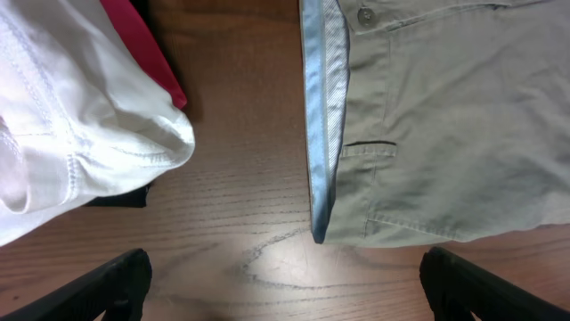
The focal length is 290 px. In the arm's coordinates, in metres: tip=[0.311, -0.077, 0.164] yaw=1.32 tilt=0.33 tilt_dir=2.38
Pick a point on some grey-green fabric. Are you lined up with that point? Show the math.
Grey-green fabric: pixel (454, 169)
Where the gripper would land: (254, 164)
Offset right in the image ≈ 0.202 m
Offset up in the image ≈ -0.008 m
Image right, in the arm's axes = (cos(yaw), sin(yaw)) = (cos(1.32), sin(1.32)) = (0.248, 0.969)
Image up, in the arm's axes = (-sin(yaw), cos(yaw)) = (-0.969, 0.248)
Move = offset right · image right + offset up · image up = 0.202 · (0.248, 0.969) + (-0.008) · (-0.969, 0.248) = (0.058, 0.194) m
Goal = tip + move = (0.311, -0.077) + (0.058, 0.194) = (0.369, 0.117) m
Length of the move = √(0.058² + 0.194²) = 0.202 m
Lined up (within 0.02 m)? 0.202 ≥ 0.02, so no
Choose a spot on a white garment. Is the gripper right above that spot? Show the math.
White garment: pixel (95, 132)
Where the gripper would land: (254, 164)
Offset right in the image ≈ -0.086 m
Offset up in the image ≈ 0.039 m
Image right, in the arm's axes = (cos(yaw), sin(yaw)) = (cos(1.32), sin(1.32)) = (0.248, 0.969)
Image up, in the arm's axes = (-sin(yaw), cos(yaw)) = (-0.969, 0.248)
Move = offset right · image right + offset up · image up = -0.086 · (0.248, 0.969) + 0.039 · (-0.969, 0.248) = (-0.059, -0.074) m
Goal = tip + move = (0.311, -0.077) + (-0.059, -0.074) = (0.252, -0.151) m
Length of the move = √((-0.059)² + (-0.074)²) = 0.095 m
Lined up (within 0.02 m)? 0.095 ≥ 0.02, so no
